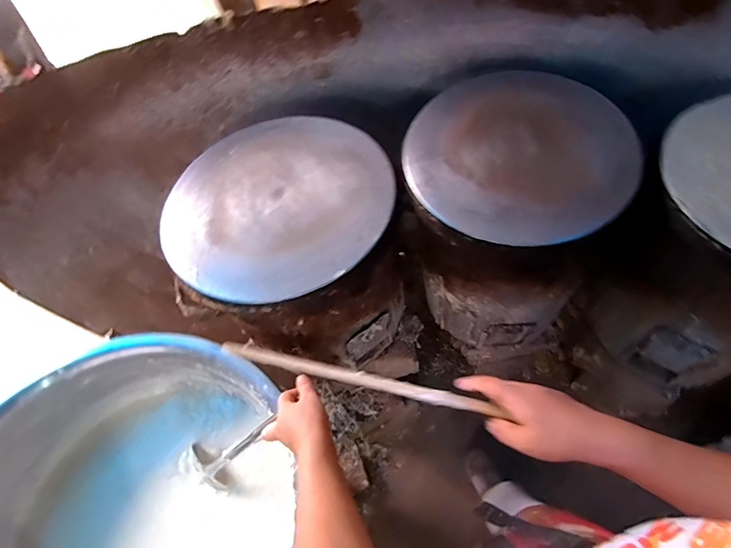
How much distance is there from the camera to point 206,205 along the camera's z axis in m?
0.716

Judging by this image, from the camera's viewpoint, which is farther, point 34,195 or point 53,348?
point 53,348

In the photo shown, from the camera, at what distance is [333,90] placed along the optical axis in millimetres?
921

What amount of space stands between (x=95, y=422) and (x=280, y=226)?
1.536 ft

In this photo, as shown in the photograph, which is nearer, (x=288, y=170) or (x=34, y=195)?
(x=288, y=170)

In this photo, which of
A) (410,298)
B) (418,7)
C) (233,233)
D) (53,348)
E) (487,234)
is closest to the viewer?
(487,234)

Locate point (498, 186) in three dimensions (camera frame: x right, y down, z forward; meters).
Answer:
(0.211, -0.137, 0.629)

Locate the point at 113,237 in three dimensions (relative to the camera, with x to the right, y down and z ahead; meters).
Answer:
(-0.550, -0.080, 0.987)

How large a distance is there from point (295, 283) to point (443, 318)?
48.8 centimetres

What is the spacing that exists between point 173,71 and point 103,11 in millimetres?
1907

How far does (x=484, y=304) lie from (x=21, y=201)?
891 millimetres

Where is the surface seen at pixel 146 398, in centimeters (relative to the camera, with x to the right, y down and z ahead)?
(-38.5, 22.2, 79.0)

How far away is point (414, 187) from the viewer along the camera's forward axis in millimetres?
668

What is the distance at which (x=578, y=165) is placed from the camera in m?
0.626

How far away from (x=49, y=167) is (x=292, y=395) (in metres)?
0.671

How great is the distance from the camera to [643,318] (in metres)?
0.779

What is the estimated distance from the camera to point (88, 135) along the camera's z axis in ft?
2.867

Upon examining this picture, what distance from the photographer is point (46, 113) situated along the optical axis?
2.681 ft

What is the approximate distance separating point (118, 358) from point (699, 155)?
991 mm

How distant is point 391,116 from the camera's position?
973 mm

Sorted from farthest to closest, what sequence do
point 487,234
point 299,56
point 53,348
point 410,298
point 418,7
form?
point 53,348
point 410,298
point 299,56
point 418,7
point 487,234

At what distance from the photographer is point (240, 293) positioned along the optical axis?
2.035 feet

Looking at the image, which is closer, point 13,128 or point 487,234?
point 487,234
